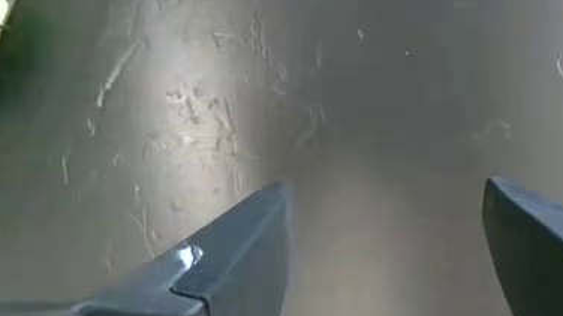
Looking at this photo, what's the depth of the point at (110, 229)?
Depth: 0.296m.
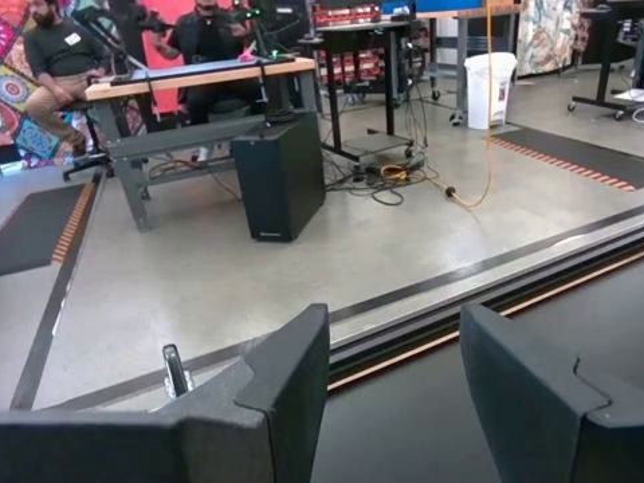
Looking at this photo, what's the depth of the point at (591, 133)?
Depth: 3.296m.
